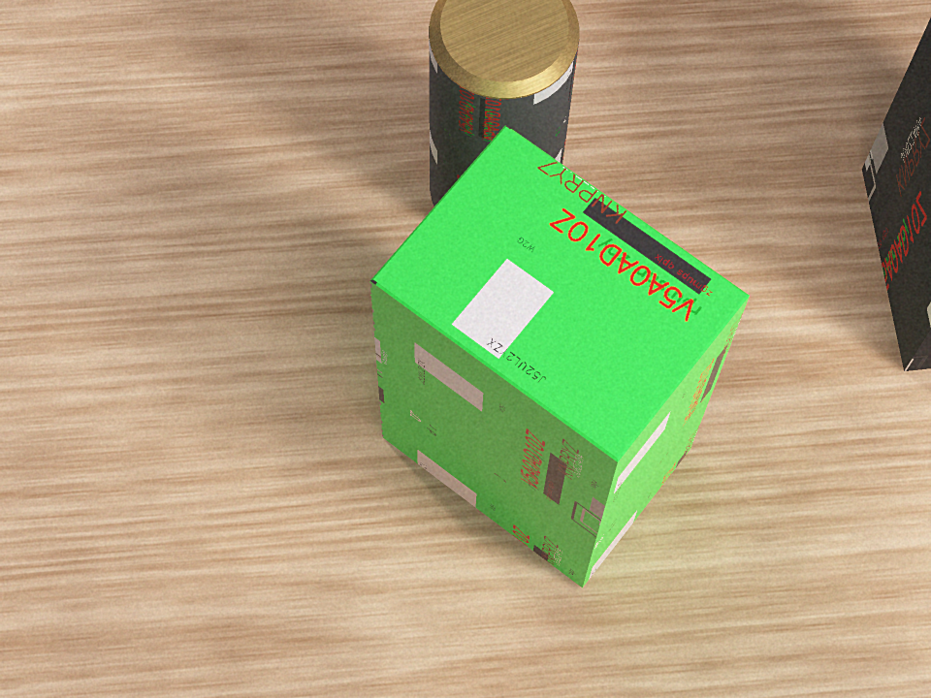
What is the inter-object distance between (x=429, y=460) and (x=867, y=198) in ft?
0.71

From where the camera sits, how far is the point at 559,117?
72.5 cm

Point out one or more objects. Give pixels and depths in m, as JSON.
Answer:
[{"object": "can", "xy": [497, 79], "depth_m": 0.688}]

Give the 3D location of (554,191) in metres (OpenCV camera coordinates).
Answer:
(0.029, -0.051, 0.644)

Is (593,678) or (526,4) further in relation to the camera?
(593,678)

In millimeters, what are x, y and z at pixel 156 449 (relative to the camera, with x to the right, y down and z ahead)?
(-121, 39, 778)

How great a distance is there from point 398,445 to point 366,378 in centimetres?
3.3

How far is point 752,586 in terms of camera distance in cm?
76.2

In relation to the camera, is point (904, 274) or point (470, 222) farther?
point (904, 274)

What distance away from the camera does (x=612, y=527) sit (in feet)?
2.35

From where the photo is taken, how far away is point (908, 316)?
779 mm

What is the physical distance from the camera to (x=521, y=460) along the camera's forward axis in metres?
0.68

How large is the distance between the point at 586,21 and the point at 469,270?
0.25 metres

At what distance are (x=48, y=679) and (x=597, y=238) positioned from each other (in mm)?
276

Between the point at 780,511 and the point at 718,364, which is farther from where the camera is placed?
the point at 780,511

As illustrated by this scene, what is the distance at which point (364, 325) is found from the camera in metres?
0.80

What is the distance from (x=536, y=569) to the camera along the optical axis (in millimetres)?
763

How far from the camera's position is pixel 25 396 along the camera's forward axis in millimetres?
786
